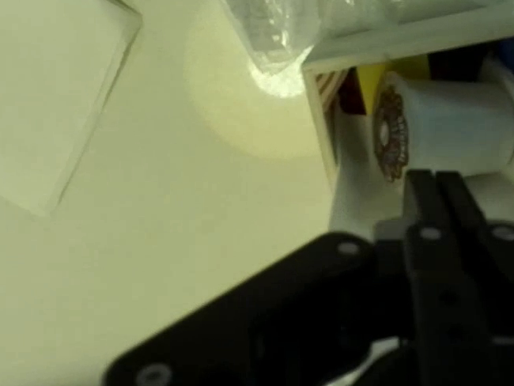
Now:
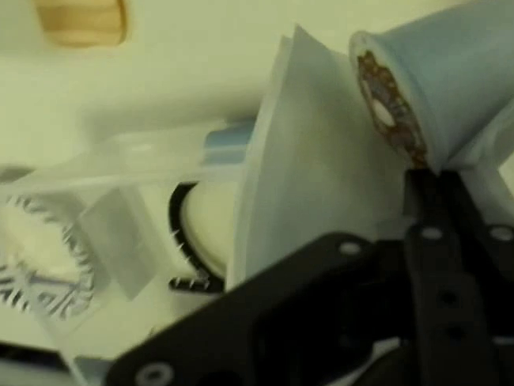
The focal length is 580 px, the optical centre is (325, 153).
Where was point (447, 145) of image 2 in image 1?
moved
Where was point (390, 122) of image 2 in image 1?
moved
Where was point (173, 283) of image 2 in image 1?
out of view
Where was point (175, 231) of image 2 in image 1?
out of view
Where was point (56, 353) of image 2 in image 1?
out of view
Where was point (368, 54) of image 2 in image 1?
moved
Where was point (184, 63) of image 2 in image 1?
out of view
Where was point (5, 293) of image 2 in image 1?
out of view
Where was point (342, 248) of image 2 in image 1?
on the gripper
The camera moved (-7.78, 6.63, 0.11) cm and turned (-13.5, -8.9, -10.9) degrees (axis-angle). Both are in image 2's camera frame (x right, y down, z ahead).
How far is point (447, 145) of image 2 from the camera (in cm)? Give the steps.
Match in image 1: it moved, so can't triangulate
Estimated depth ≈ 15.9 cm
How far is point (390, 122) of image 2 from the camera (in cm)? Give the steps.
Match in image 1: it moved, so can't triangulate
Estimated depth ≈ 17.4 cm
